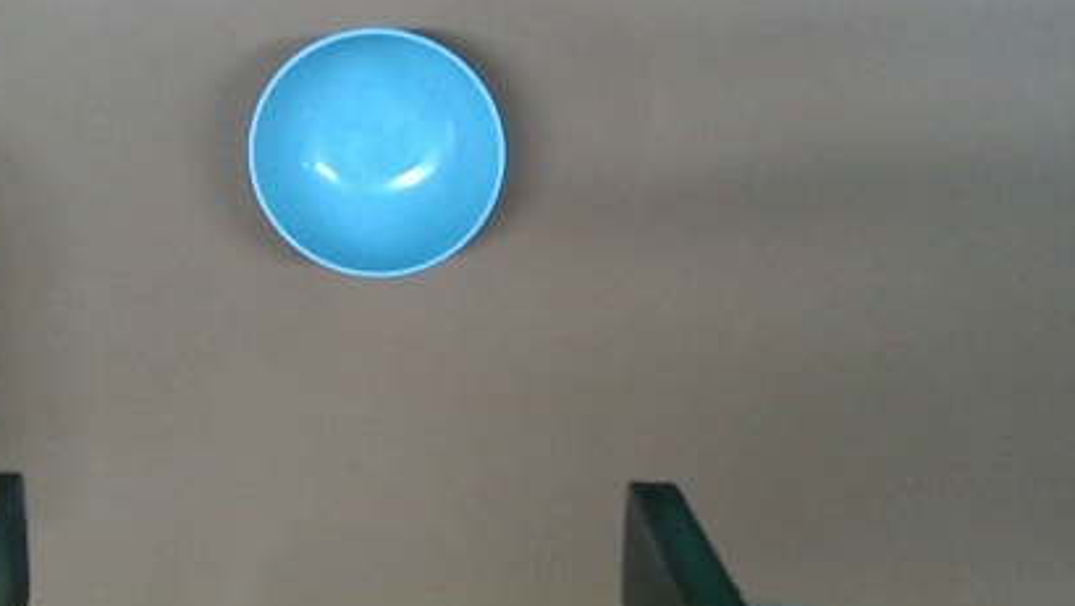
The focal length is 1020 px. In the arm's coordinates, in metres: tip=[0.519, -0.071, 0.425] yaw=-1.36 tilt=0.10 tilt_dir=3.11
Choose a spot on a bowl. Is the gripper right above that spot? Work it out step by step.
Bowl: at (373, 135)
Where the gripper would land: (390, 125)
Gap right in the picture ≈ -0.010 m
Gap up in the picture ≈ -0.005 m
Picture right, in the arm's axes = (cos(yaw), sin(yaw)) = (cos(-1.36), sin(-1.36)) = (0.209, -0.978)
Picture up, in the arm's axes = (-sin(yaw), cos(yaw)) = (0.978, 0.209)
Move = gap right × picture right + gap up × picture up = -0.010 × (0.209, -0.978) + (-0.005) × (0.978, 0.209) = (-0.007, 0.009) m
Goal = tip + move = (0.519, -0.071) + (-0.007, 0.009) = (0.512, -0.062) m
Length of the move = √((-0.007)² + 0.009²) = 0.011 m
Lined up (within 0.02 m)? 0.011 < 0.02, so yes
